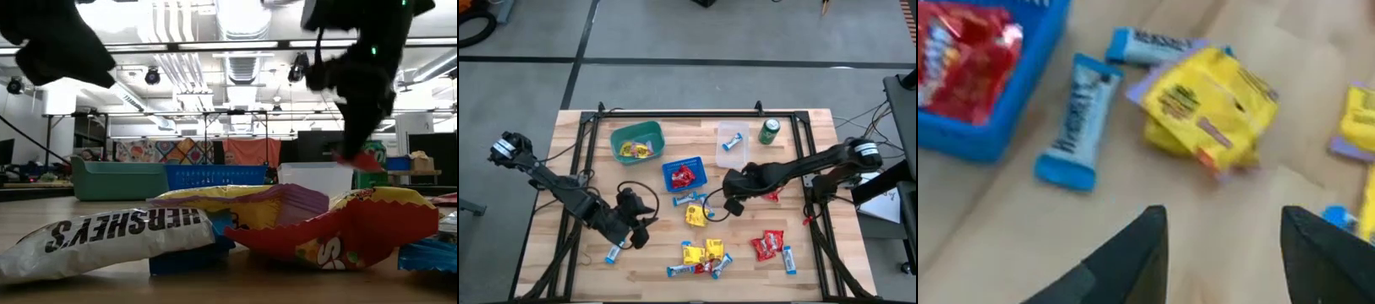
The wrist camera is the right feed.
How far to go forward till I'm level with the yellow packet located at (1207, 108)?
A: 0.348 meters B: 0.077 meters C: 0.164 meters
C
